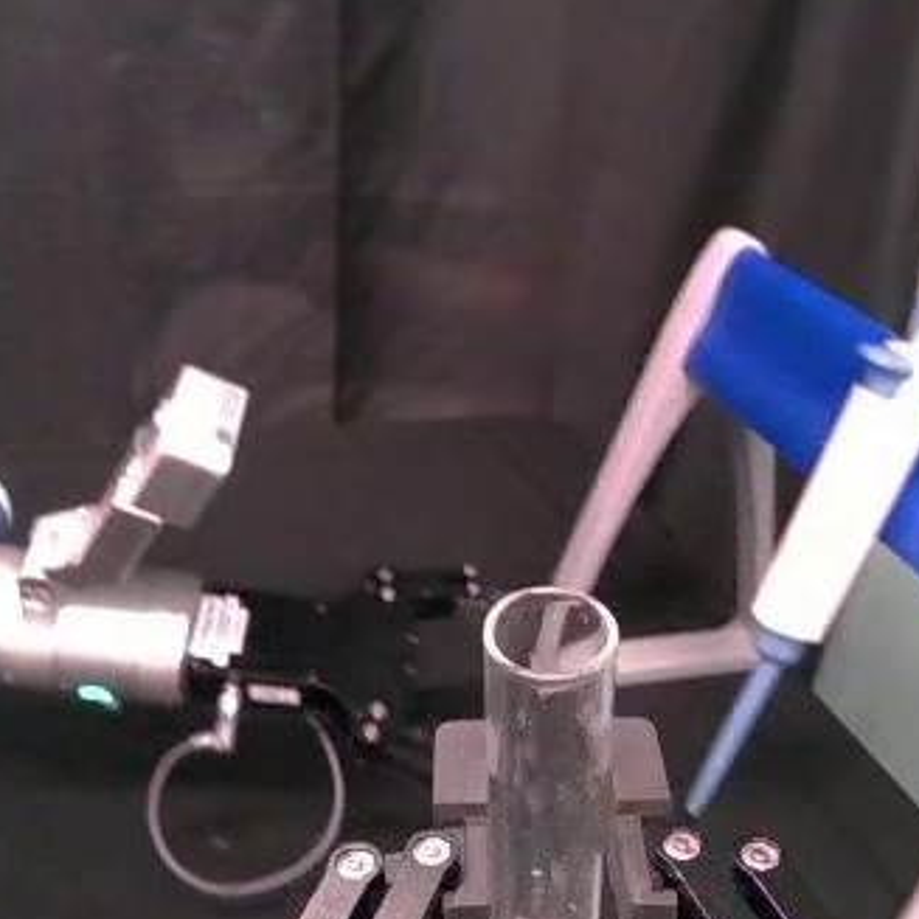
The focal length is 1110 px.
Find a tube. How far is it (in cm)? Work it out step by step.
Position in the image: (549, 636)
Endpoints: (490, 785), (611, 785)
Apparent size = 611 - 490 = 121 px
Physical size ≈ 1.5 cm
Depth = focal length * physical size / apparent size = 1110 * 1.5 / 121 = 13.8 cm
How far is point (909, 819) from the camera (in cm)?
58.5
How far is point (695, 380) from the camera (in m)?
0.564
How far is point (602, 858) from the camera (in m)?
0.141
